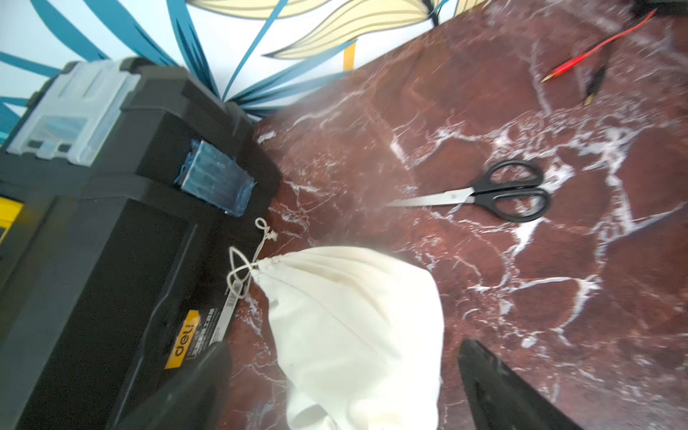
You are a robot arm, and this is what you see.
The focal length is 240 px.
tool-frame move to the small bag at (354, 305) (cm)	right 0.8 / down 4.8 / forward 6.7
